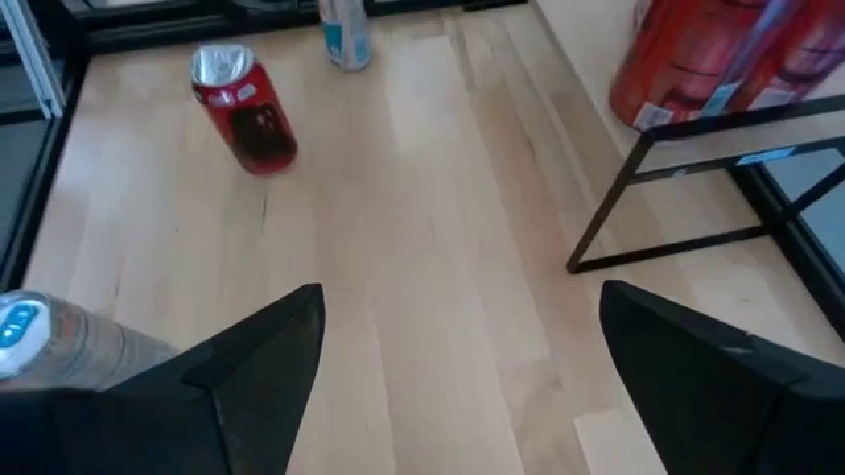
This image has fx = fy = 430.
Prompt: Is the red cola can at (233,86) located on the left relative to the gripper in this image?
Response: Yes

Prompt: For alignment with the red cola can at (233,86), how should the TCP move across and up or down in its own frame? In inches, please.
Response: 6.7 in to the left, 1.9 in up

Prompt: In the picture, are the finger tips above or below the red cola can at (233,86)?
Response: Below

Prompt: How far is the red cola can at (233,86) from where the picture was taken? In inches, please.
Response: 14.2 in

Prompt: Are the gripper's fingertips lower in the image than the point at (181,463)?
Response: No

